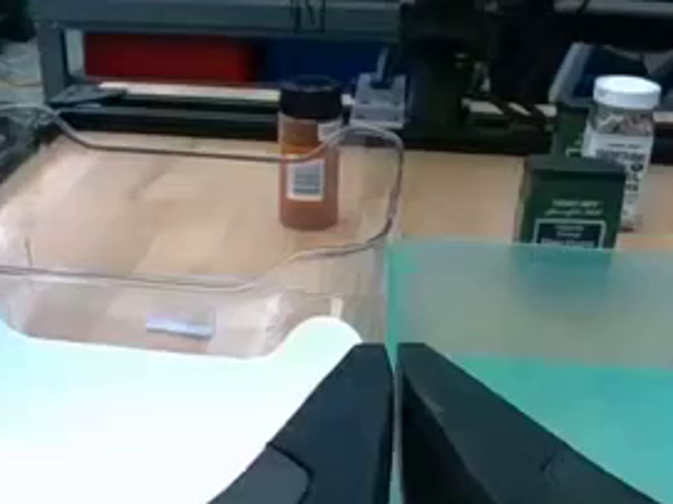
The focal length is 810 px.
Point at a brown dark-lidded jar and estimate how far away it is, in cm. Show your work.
Location: (314, 95)
Endpoints: (310, 78), (310, 229)
Size in the image = 229 − 78 = 151 px
Real size ≈ 10.9 cm
Depth = focal length × real size ÷ size in the image = 810 × 10.9 ÷ 151 = 58.5 cm
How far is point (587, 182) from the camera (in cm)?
50.6
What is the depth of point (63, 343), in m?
0.34
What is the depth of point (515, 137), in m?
0.75
